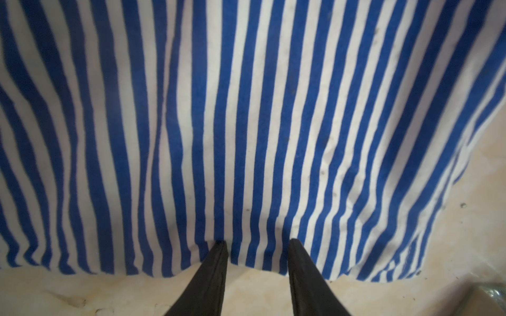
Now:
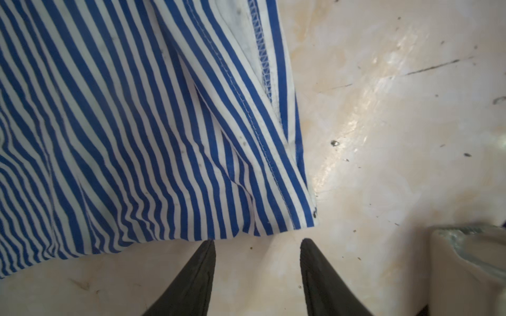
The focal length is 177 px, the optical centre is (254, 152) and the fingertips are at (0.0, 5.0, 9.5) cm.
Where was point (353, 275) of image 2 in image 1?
[401, 310]
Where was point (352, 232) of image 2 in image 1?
[423, 279]
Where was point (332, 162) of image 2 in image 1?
[450, 220]
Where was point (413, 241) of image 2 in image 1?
[457, 291]
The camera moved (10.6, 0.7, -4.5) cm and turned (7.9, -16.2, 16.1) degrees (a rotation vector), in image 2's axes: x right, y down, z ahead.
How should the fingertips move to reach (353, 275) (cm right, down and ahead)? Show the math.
In image 1: (401, 310)
Lens distortion: small
Corrected for the turn = (401, 310) rotated by (-7.9, 16.2, -16.1) degrees = (643, 364)
Parallax in x = 643 - 353 = 290 px
Pixels from centre = 643 - 254 = 389 px
Depth = (focal length · move right - pixels from centre · move ahead) / parallax = (177 · 10.6 - 389 · (-4.5)) / 290 = (1876.2 - (-1750.5)) / 290 = 3626.7 / 290 = 12.5 cm
Right of the camera ≈ 7.0 cm
Down from the camera ≈ 8.1 cm
From the fingertips = (right, down, depth) - fingertips = (7.0, 8.1, 12.5) - (0.0, 5.0, 9.5) = (7.0, 3.1, 3.0) cm
Is that point where the fingertips would close? no
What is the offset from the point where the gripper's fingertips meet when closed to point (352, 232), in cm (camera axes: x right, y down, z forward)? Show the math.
In image 1: (423, 279)
Lens distortion: small
Corrected for the turn = (423, 279) rotated by (-7.9, 16.2, -16.1) degrees = (665, 303)
Parallax in x = 665 - 352 = 313 px
Pixels from centre = 665 - 254 = 411 px
Depth = (focal length · move right - pixels from centre · move ahead) / parallax = (177 · 10.6 - 411 · (-4.5)) / 313 = (1876.2 - (-1849.5)) / 313 = 3725.7 / 313 = 11.9 cm
Right of the camera ≈ 6.6 cm
Down from the camera ≈ 5.0 cm
From the fingertips = (right, down, depth) - fingertips = (6.6, 5.0, 11.9) - (0.0, 5.0, 9.5) = (6.6, 0.0, 2.4) cm
Is that point where the fingertips would close? no
